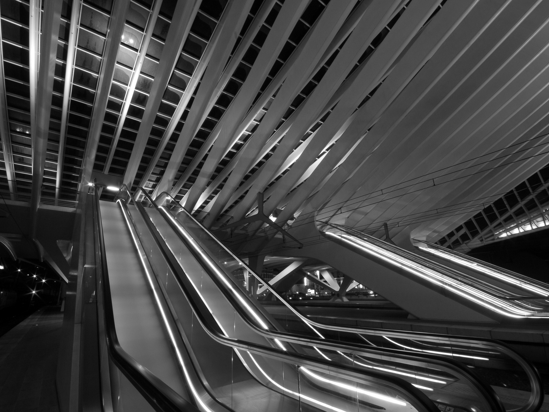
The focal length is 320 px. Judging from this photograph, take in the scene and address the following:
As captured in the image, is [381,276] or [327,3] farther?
[381,276]

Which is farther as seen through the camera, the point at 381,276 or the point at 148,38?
the point at 381,276

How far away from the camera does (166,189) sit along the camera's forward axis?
48.6 ft

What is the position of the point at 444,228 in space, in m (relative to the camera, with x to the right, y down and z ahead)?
(9.98, 1.33, 19.12)

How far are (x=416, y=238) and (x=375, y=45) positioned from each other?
11533mm

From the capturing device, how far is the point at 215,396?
3.43m

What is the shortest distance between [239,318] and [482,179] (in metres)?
14.1

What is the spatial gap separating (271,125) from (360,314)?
829 cm

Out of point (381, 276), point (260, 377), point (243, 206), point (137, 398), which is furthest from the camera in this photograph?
point (243, 206)

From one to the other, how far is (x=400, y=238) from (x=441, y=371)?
15979mm

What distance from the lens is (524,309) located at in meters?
8.03

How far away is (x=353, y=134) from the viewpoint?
10.8 m

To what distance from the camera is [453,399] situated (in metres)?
2.62

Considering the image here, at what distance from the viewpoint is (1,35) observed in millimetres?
9418

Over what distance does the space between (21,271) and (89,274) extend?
49.0m

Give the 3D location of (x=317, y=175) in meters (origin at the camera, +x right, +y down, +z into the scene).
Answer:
(1.69, -1.21, 12.77)

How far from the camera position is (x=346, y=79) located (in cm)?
1159

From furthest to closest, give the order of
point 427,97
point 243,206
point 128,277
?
point 243,206
point 427,97
point 128,277

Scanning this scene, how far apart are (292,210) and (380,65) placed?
25.3 ft

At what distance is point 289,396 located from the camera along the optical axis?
8.44 ft

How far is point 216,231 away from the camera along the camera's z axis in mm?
17881

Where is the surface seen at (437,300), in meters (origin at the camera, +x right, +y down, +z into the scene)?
(4.85, 2.82, 9.71)
